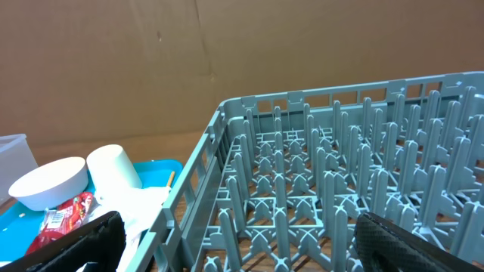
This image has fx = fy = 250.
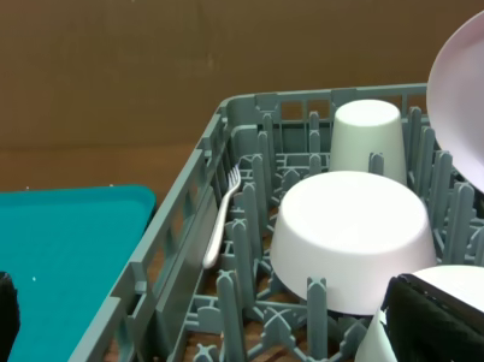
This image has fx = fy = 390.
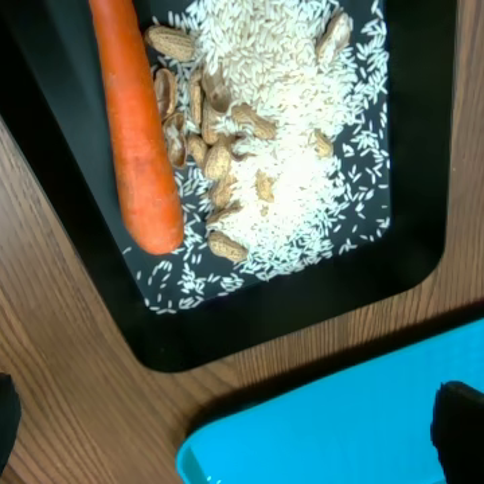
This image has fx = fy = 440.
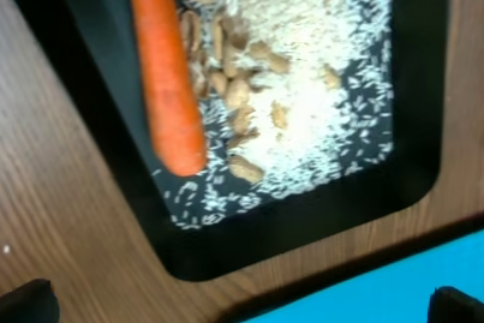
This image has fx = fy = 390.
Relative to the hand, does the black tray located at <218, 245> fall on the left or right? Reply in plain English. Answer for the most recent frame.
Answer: To reach the black tray located at <218, 245>, the hand has to go left.
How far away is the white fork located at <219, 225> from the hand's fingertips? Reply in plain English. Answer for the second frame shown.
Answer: From the fingertips, the distance to the white fork located at <219, 225> comes to 28.3 centimeters.
